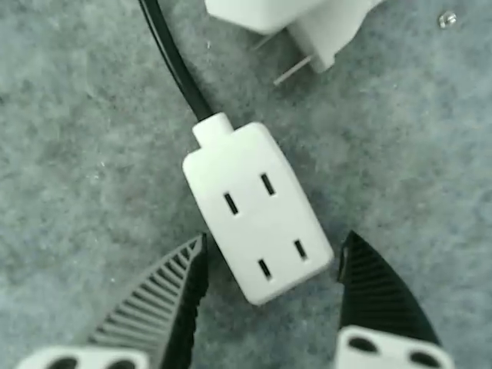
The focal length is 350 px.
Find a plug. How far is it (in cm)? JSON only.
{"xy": [250, 196], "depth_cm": 8.2}
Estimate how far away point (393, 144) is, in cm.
10.3
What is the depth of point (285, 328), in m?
0.107
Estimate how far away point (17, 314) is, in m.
0.095
